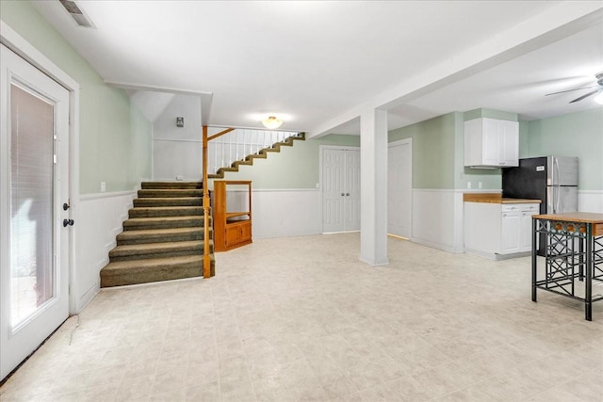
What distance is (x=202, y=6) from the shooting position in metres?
2.02

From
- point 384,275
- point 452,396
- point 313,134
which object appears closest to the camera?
point 452,396

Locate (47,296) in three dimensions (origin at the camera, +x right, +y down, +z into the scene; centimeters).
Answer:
(-207, 78, 229)

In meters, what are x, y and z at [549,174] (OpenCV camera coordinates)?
(4.03, -0.43, 4.55)

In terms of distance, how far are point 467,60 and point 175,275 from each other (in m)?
4.00

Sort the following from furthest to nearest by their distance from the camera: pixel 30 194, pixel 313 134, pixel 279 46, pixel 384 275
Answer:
1. pixel 313 134
2. pixel 384 275
3. pixel 279 46
4. pixel 30 194

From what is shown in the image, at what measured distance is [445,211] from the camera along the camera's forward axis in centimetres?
508

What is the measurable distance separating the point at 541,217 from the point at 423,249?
2456 millimetres

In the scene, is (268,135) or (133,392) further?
(268,135)

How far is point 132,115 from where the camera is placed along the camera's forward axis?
473 centimetres

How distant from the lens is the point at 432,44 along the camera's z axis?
8.38 feet

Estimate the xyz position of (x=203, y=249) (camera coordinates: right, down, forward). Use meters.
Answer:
(-1.37, 0.69, 3.95)

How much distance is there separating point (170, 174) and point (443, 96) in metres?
5.99

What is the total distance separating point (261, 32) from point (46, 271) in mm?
2653

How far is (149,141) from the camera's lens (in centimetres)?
629

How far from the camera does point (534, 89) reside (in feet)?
12.4

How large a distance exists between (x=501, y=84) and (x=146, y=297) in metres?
4.97

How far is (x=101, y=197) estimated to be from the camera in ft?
10.8

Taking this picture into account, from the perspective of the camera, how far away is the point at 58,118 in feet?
7.91

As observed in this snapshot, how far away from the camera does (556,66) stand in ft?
10.0

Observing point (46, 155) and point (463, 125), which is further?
point (463, 125)

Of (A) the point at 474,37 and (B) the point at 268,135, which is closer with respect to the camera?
(A) the point at 474,37

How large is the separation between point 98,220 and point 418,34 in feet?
12.5
